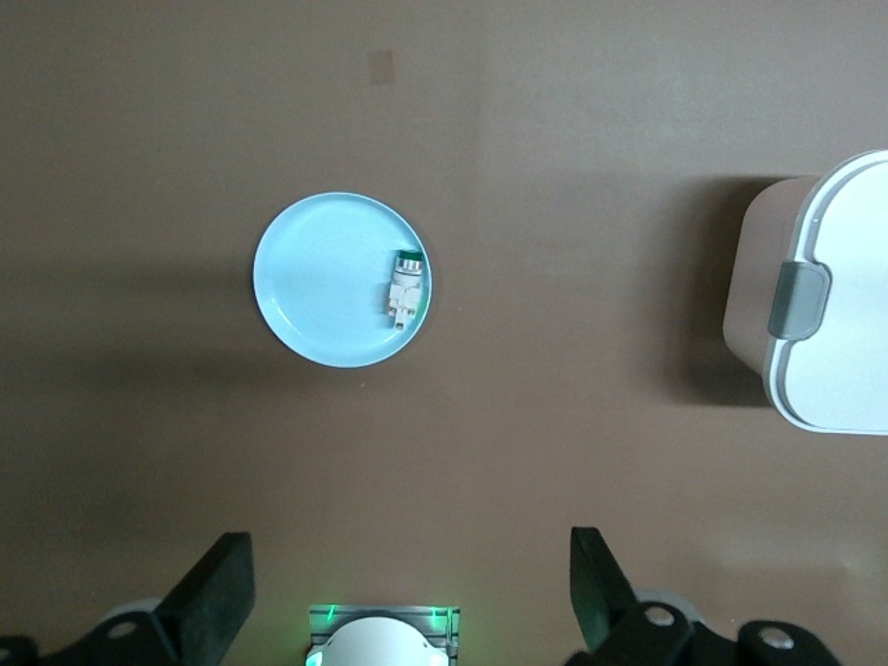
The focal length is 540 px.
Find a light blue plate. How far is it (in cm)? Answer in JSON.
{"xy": [312, 297], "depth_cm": 57.7}
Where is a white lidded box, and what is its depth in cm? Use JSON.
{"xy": [840, 307], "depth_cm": 43.6}
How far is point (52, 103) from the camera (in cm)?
52.0
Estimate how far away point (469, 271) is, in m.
0.578
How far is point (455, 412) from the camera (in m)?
0.625
